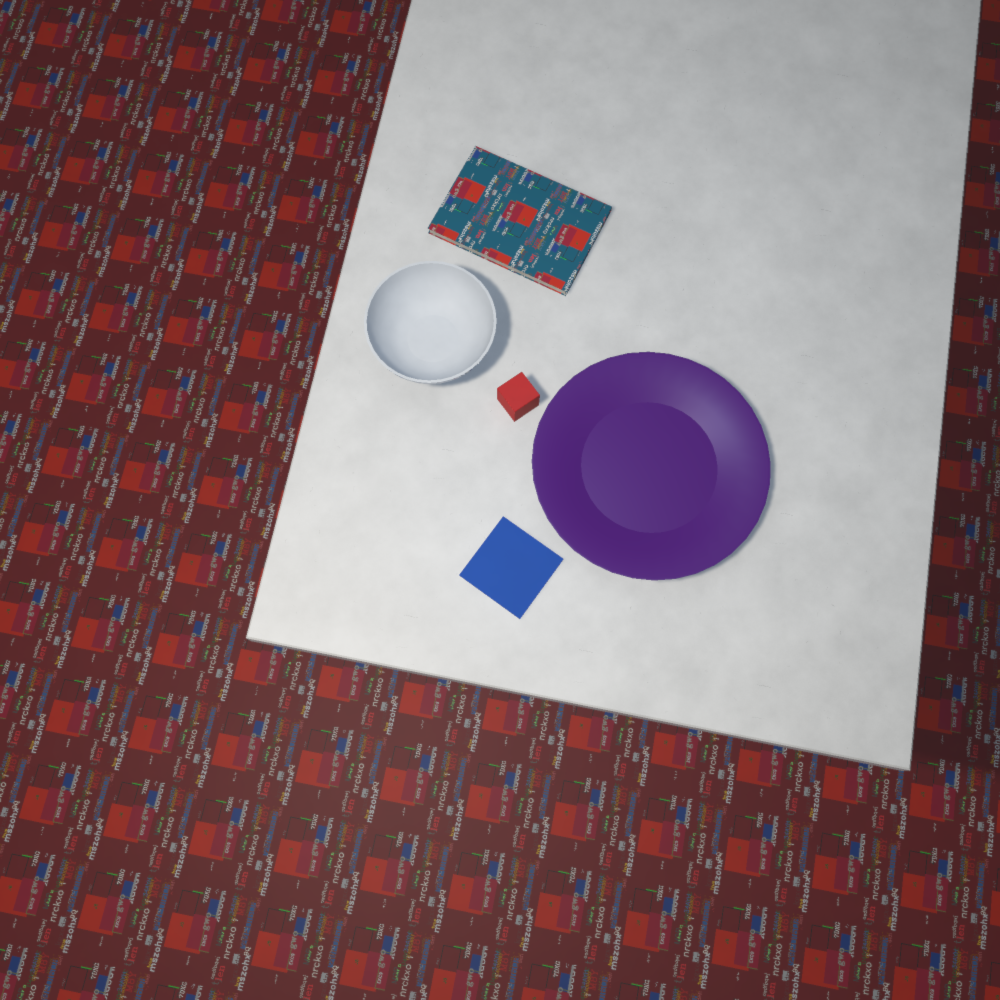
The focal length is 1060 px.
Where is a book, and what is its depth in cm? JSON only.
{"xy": [520, 220], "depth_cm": 127.7}
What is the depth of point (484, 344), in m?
1.214
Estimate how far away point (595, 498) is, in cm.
119.5
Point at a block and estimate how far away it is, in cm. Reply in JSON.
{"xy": [518, 396], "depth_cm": 119.3}
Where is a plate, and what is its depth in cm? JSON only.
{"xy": [651, 466], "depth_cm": 120.5}
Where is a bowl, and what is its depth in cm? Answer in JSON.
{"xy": [430, 322], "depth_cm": 125.0}
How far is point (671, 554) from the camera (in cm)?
117.0
